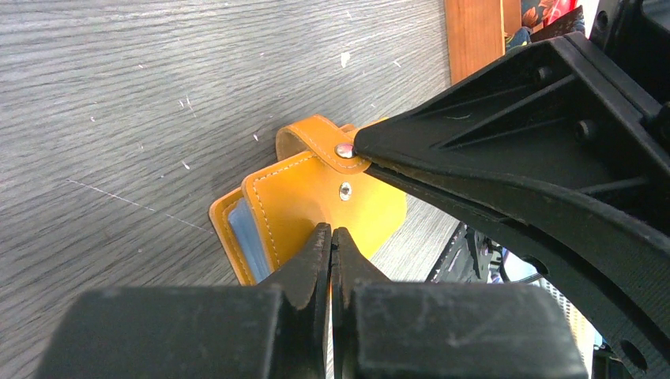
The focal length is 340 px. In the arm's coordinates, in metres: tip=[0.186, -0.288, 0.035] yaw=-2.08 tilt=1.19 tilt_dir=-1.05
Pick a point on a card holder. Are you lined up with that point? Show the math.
Card holder: pixel (289, 193)
Spot straight below the gripper: (329, 232)
Offset right in the picture: about -0.023 m
Offset up in the picture: about 0.016 m
Picture right, in the arm's axes = (cos(yaw), sin(yaw)) = (cos(-2.08), sin(-2.08)) = (-0.487, -0.873)
Picture up, in the arm's axes = (-sin(yaw), cos(yaw)) = (0.873, -0.487)
Move = offset right * picture right + offset up * picture up = -0.023 * (-0.487, -0.873) + 0.016 * (0.873, -0.487) = (0.025, 0.012) m
New position = tip + move = (0.186, -0.288) + (0.025, 0.012) = (0.211, -0.276) m
Length of the move = sqrt(0.025^2 + 0.012^2) = 0.028 m
Lined up (within 0.02 m)? 0.028 >= 0.02, so no
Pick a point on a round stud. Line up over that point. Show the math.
Round stud: pixel (345, 148)
Spot straight below the gripper: (329, 232)
Offset right in the picture: about -0.002 m
Offset up in the picture: about 0.036 m
Picture right, in the arm's axes = (cos(yaw), sin(yaw)) = (cos(-2.08), sin(-2.08)) = (-0.487, -0.873)
Picture up, in the arm's axes = (-sin(yaw), cos(yaw)) = (0.873, -0.487)
Move = offset right * picture right + offset up * picture up = -0.002 * (-0.487, -0.873) + 0.036 * (0.873, -0.487) = (0.032, -0.016) m
New position = tip + move = (0.186, -0.288) + (0.032, -0.016) = (0.218, -0.304) m
Length of the move = sqrt(0.032^2 + (-0.016)^2) = 0.036 m
Lined up already (within 0.02 m)? 0.036 >= 0.02, so no
